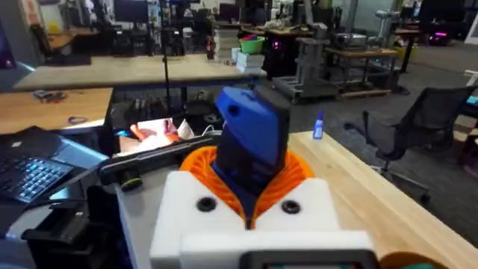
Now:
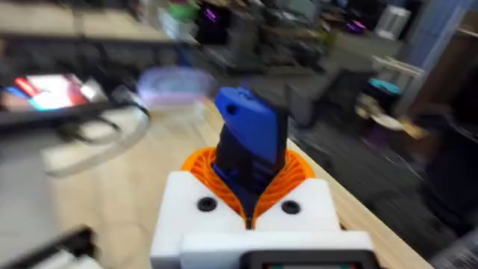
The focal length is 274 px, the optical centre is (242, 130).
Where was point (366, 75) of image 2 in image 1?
[460, 92]
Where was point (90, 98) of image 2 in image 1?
[184, 137]
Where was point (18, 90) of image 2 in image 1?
[131, 134]
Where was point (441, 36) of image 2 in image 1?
out of view
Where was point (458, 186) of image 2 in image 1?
out of view
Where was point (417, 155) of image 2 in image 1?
out of view
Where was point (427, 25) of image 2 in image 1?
out of view
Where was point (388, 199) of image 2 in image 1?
out of view
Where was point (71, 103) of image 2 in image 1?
[170, 142]
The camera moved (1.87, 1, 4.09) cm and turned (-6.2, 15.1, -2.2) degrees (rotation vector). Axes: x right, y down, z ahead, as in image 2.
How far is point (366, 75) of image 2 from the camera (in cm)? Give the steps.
Same point in image 1: (460, 92)
Lens distortion: small
With the camera's turn undone = (460, 92) rotated by (6.2, -15.1, 2.2) degrees = (365, 75)
Parallax in x = 365 - 366 = -1 px, too small to triangulate
Depth by eye ≈ 177.1 cm
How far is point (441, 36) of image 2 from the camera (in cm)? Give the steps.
Same point in image 1: out of view, so can't triangulate
Depth by eye ≈ 297.4 cm
